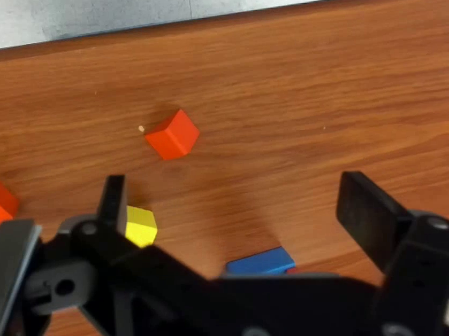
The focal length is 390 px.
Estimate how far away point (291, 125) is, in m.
0.345
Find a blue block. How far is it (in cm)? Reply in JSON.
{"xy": [261, 262], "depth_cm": 38.2}
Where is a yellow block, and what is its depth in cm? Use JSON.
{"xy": [142, 226], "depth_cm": 32.5}
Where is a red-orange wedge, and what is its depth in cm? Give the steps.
Pixel: (173, 135)
Endpoints: (154, 149), (194, 124)
Span in pixels = √((194 - 154)² + (149 - 124)²) = 47 px
True span ≈ 3.9 cm
Depth = focal length × true span / span in pixels = 390 × 3.9 / 47 = 32.4 cm
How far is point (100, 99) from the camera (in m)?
0.312
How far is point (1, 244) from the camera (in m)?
0.104
